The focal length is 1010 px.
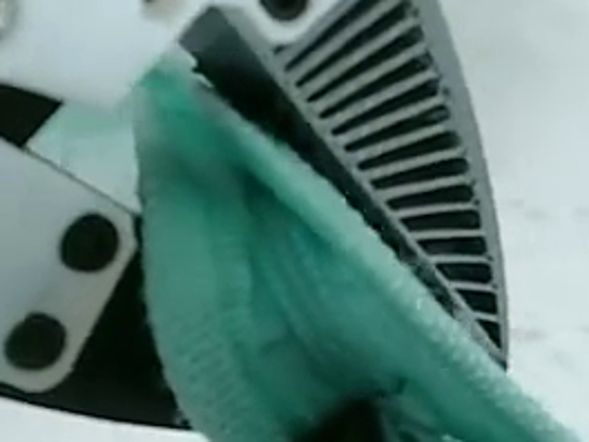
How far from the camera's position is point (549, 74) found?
0.267m

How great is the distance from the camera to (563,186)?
274mm

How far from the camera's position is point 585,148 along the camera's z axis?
27.4 cm

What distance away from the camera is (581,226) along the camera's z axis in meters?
0.278

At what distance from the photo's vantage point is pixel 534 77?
266 mm

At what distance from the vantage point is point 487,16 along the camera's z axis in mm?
260

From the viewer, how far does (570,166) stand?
0.898 ft

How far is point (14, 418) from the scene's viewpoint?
0.832 ft

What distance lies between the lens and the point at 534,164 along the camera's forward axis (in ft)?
0.889
